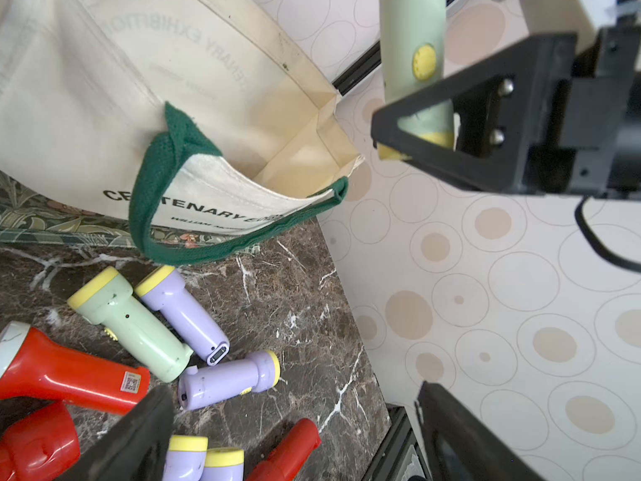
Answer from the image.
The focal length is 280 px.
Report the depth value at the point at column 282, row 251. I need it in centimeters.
That's 53 centimeters.
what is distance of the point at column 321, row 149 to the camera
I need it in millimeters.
Roughly 345 millimeters from the viewpoint.
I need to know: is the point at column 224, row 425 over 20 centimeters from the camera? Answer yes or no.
yes
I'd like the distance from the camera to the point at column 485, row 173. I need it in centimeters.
It's roughly 14 centimeters from the lens.
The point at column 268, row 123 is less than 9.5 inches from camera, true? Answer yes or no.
no
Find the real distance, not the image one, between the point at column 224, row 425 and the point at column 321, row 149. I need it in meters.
Just about 0.33 meters.
